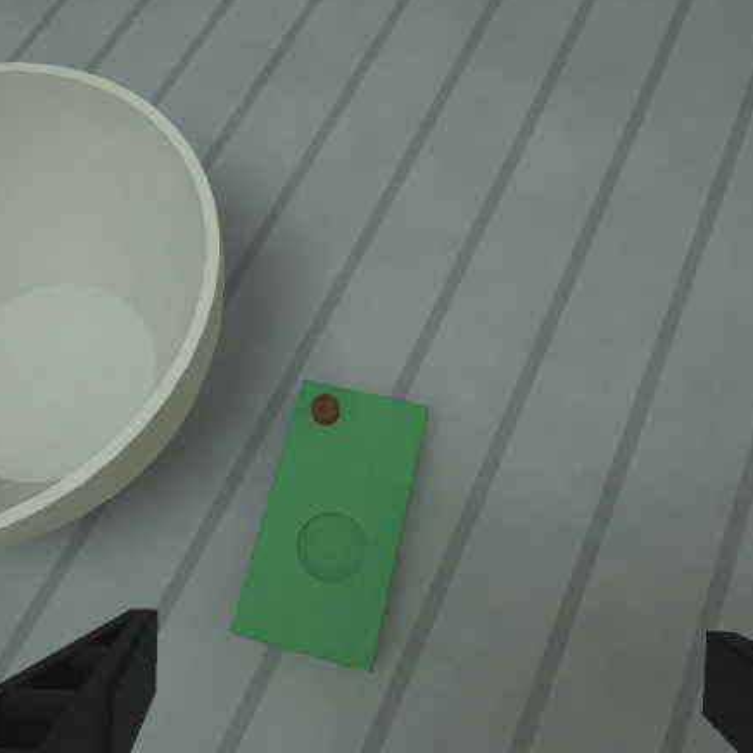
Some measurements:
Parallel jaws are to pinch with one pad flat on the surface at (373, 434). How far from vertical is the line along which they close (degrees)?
~0 deg.
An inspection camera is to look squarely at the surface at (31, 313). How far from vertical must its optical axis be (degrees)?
~0 deg.
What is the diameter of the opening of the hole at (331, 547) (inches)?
~1.0 inches.
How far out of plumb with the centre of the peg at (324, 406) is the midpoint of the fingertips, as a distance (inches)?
~4.0 inches.
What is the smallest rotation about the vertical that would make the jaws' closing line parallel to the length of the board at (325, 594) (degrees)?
~77 deg.
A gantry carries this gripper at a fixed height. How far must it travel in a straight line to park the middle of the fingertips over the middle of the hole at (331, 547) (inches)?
~2.1 inches.
